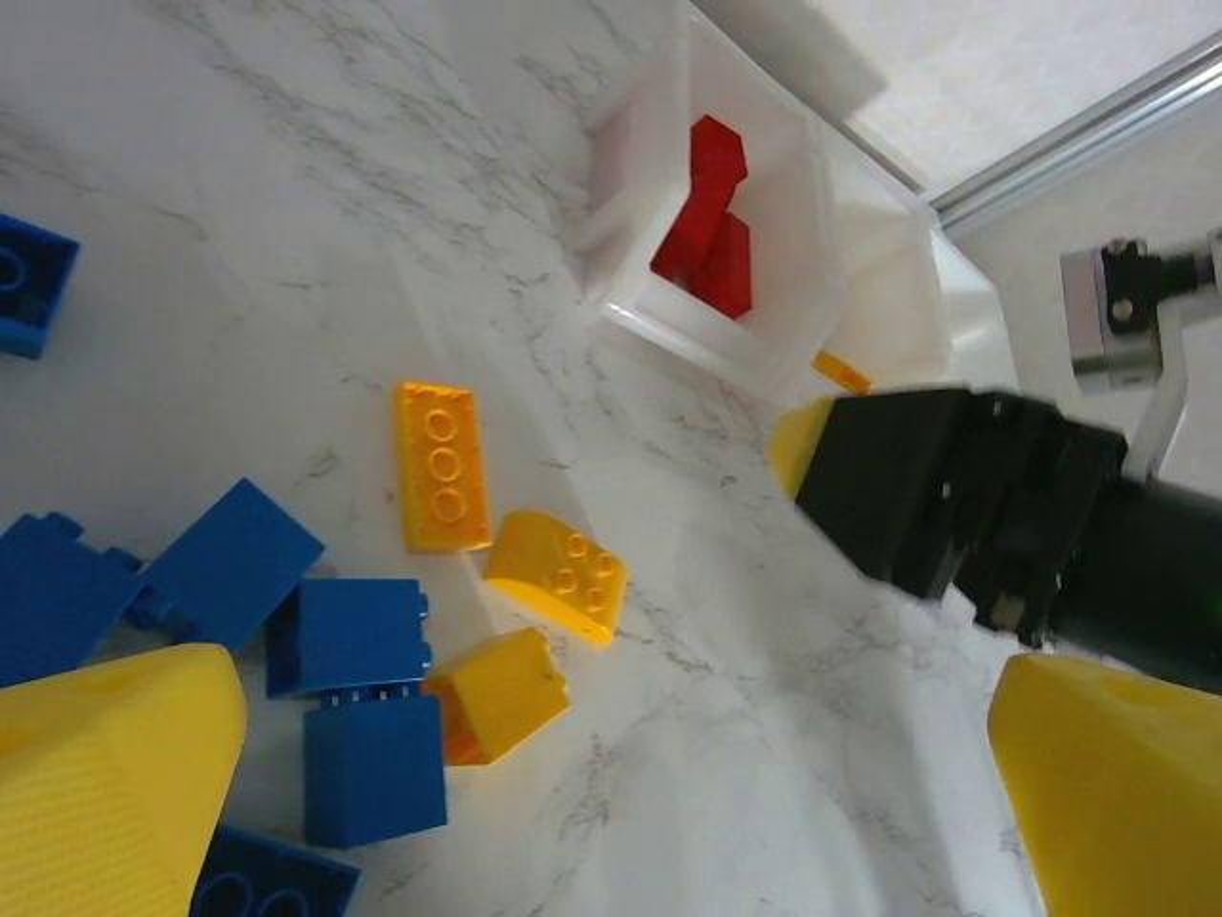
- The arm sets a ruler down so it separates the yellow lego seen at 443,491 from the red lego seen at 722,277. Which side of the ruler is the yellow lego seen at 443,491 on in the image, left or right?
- Left
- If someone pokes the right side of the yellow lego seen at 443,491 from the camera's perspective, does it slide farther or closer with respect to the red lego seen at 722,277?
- Farther
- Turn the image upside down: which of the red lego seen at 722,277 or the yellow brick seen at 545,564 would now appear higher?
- The yellow brick
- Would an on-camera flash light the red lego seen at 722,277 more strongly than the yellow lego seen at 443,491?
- No
